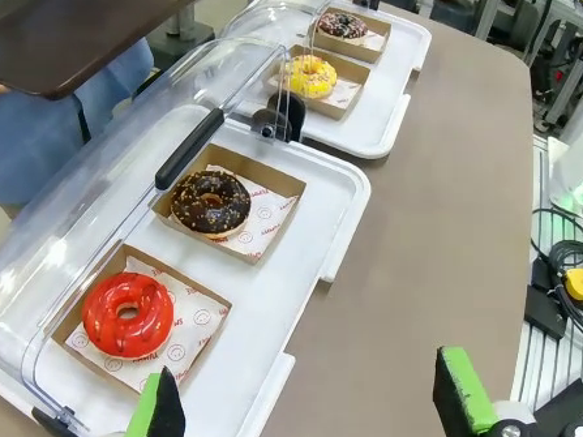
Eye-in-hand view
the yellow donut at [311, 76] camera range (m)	0.721
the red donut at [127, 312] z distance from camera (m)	0.440
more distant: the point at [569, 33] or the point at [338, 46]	point at [569, 33]
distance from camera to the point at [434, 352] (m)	0.500
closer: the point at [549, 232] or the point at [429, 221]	point at [429, 221]
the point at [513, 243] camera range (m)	0.616
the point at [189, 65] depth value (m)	0.455
